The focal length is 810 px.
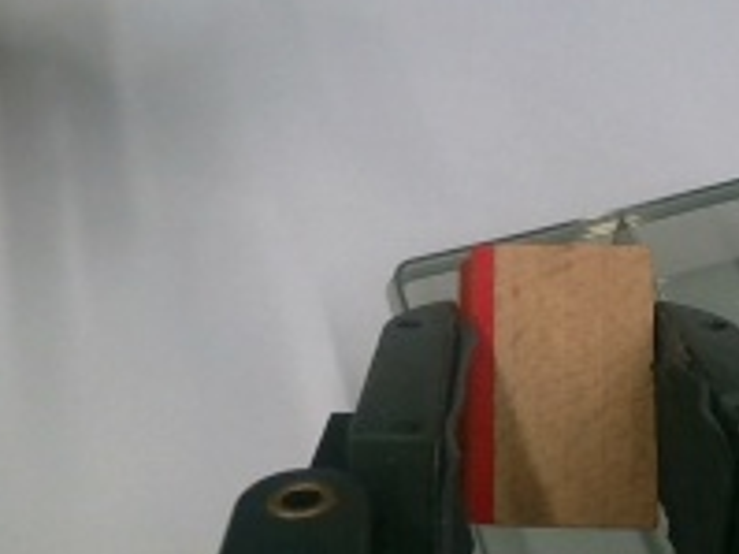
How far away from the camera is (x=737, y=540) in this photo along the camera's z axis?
6.8 centimetres

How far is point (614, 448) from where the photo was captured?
3.32 inches

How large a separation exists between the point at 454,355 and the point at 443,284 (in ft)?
0.424

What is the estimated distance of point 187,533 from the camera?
21.8 cm

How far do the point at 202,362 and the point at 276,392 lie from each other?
2.5 centimetres

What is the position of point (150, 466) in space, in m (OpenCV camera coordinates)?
(-0.059, 0.052, 0.229)

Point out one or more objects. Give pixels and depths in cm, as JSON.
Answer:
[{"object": "small wooden block", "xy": [562, 384], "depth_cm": 8.4}]

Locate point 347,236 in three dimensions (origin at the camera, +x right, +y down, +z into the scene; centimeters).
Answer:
(-0.6, -1.3, 26.5)

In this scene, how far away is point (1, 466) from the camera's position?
9.21 inches

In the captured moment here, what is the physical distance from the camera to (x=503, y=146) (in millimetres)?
279

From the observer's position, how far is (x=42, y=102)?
0.305 meters

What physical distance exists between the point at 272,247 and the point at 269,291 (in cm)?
1.7

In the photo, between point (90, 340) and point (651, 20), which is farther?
point (651, 20)

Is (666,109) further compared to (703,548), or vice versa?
(666,109)

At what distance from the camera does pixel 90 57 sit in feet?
1.034

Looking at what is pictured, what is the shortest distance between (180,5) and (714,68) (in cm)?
20.5

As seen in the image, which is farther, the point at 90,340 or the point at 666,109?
the point at 666,109

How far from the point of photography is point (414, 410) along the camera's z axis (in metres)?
0.075
